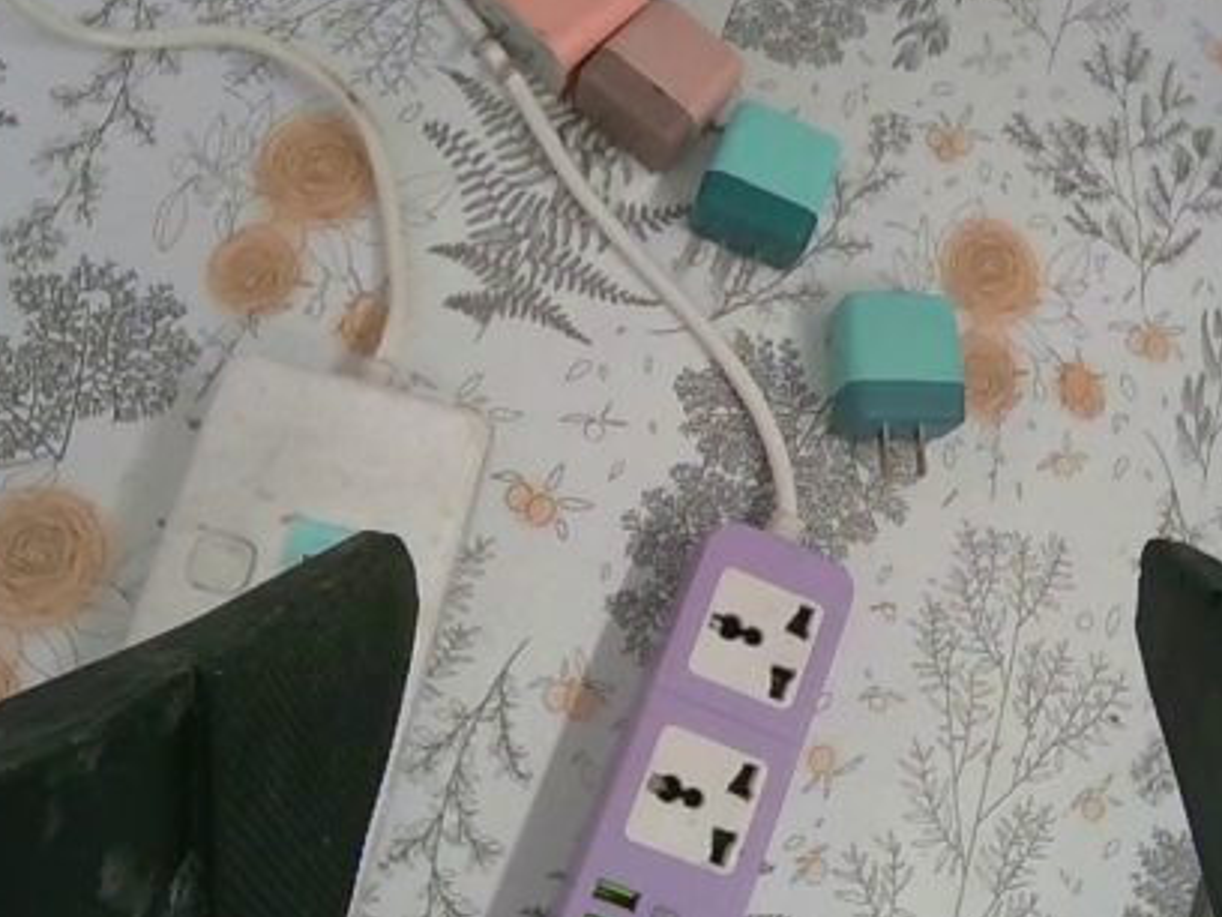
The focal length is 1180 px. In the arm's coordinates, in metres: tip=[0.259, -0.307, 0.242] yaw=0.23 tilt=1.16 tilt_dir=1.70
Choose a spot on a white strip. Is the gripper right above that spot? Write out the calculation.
White strip: pixel (309, 501)
Spot straight below the gripper: (617, 673)
Gap right in the picture: about -0.091 m
Gap up in the picture: about 0.044 m
Picture right, in the arm's axes = (cos(yaw), sin(yaw)) = (cos(0.23), sin(0.23)) = (0.974, 0.228)
Picture up, in the arm's axes = (-sin(yaw), cos(yaw)) = (-0.228, 0.974)
Move = gap right * picture right + gap up * picture up = -0.091 * (0.974, 0.228) + 0.044 * (-0.228, 0.974) = (-0.099, 0.022) m
Target = tip + move = (0.259, -0.307) + (-0.099, 0.022) = (0.160, -0.285) m
Length of the move = sqrt((-0.099)^2 + 0.022^2) = 0.101 m
Lined up (within 0.02 m)? 0.101 >= 0.02, so no
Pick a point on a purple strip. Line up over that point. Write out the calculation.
Purple strip: pixel (693, 807)
Spot straight below the gripper: (617, 673)
Gap right in the picture: about 0.021 m
Gap up in the picture: about -0.039 m
Picture right, in the arm's axes = (cos(yaw), sin(yaw)) = (cos(0.23), sin(0.23)) = (0.974, 0.228)
Picture up, in the arm's axes = (-sin(yaw), cos(yaw)) = (-0.228, 0.974)
Move = gap right * picture right + gap up * picture up = 0.021 * (0.974, 0.228) + (-0.039) * (-0.228, 0.974) = (0.029, -0.033) m
Target = tip + move = (0.259, -0.307) + (0.029, -0.033) = (0.288, -0.340) m
Length of the move = sqrt(0.029^2 + (-0.033)^2) = 0.044 m
Lined up before the move (within 0.02 m)? 0.044 >= 0.02, so no
